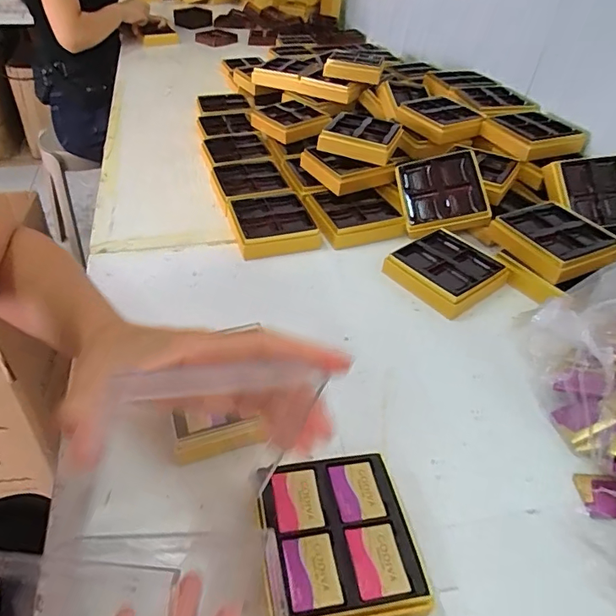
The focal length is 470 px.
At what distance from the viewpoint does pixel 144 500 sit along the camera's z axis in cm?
36.0

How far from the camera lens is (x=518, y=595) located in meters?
0.345

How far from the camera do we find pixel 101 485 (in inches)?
14.24

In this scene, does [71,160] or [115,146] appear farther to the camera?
[71,160]

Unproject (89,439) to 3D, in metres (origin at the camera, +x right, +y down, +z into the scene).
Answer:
(-0.175, 0.103, 0.374)

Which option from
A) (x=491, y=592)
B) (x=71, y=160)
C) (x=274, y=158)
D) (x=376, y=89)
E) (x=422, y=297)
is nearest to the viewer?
(x=491, y=592)

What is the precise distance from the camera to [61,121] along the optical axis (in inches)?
52.26

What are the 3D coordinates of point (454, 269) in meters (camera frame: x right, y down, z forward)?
(0.162, -0.046, 0.550)

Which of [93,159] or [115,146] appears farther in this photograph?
[93,159]

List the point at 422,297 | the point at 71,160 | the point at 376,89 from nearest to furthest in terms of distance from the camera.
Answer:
the point at 422,297
the point at 376,89
the point at 71,160

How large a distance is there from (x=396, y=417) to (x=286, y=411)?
196mm

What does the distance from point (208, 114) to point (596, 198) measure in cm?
63.5

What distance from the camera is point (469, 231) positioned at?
2.081 ft

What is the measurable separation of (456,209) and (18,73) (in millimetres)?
2450

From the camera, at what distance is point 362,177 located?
648 millimetres

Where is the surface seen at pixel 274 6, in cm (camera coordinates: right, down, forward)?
(-12.1, -108.0, 158.3)

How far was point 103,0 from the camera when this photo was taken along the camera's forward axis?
4.086 feet

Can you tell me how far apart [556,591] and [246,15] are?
1.762 m

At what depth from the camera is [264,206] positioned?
2.024 ft

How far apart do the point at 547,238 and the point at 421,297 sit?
16.1 centimetres

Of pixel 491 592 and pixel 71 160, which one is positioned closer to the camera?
pixel 491 592

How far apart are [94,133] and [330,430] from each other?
1.301 m

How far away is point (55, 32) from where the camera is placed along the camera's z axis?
1.056 meters
